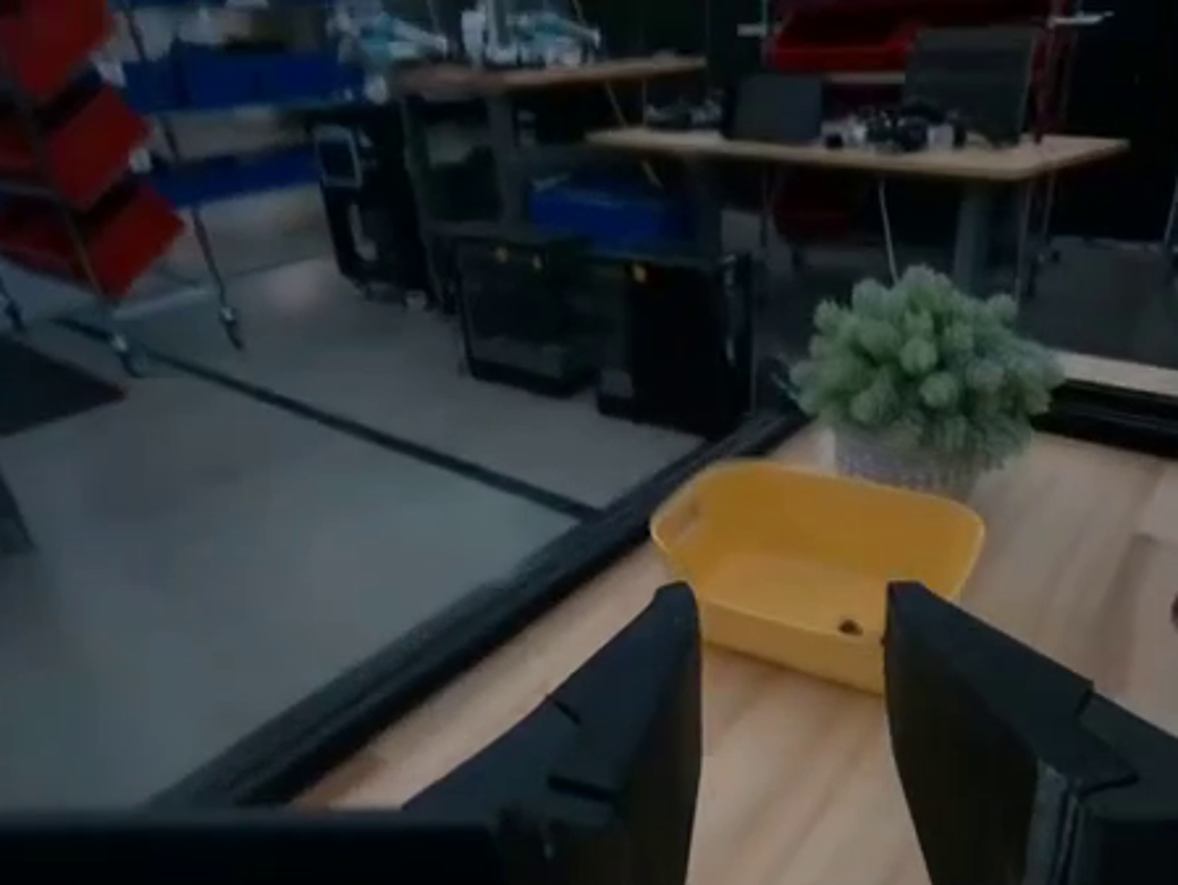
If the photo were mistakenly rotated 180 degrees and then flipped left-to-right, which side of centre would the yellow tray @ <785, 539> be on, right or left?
right
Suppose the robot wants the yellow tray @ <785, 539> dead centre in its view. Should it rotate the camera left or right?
right
